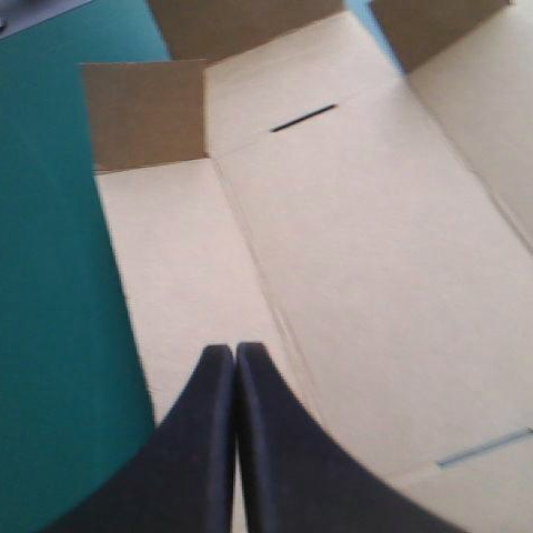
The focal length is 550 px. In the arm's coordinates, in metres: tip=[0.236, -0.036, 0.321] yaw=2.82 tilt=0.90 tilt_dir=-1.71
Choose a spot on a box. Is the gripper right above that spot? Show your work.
Box: at (378, 255)
Where the gripper would land: (333, 488)
Gap right in the picture ≈ 0.051 m
Gap up in the picture ≈ 0.149 m
Picture right, in the arm's axes = (cos(yaw), sin(yaw)) = (cos(2.82), sin(2.82)) = (-0.949, 0.316)
Picture up, in the arm's axes = (-sin(yaw), cos(yaw)) = (-0.316, -0.949)
Move = gap right × picture right + gap up × picture up = 0.051 × (-0.949, 0.316) + 0.149 × (-0.316, -0.949) = (-0.095, -0.125) m
New position = tip + move = (0.236, -0.036) + (-0.095, -0.125) = (0.141, -0.161) m
Length of the move = √((-0.095)² + (-0.125)²) = 0.157 m
Lined up (within 0.02 m)? 0.157 ≥ 0.02, so no
